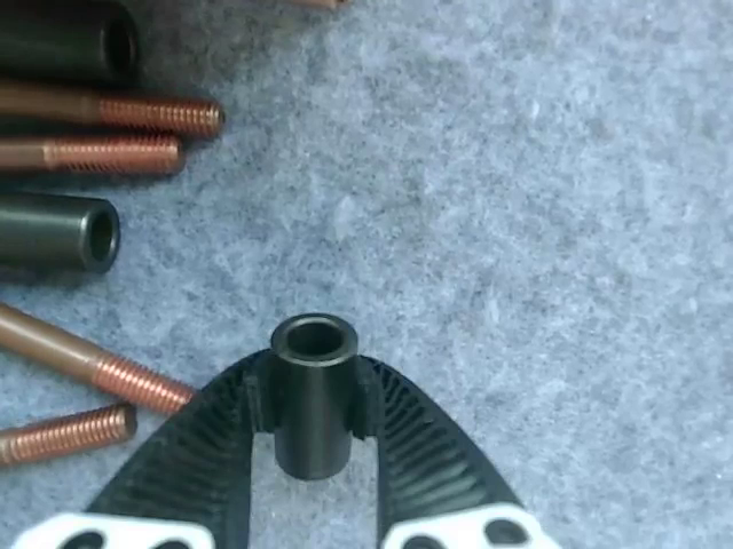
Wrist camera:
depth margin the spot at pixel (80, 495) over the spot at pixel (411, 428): 2 inches
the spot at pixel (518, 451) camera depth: 5 inches
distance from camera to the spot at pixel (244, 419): 4 inches
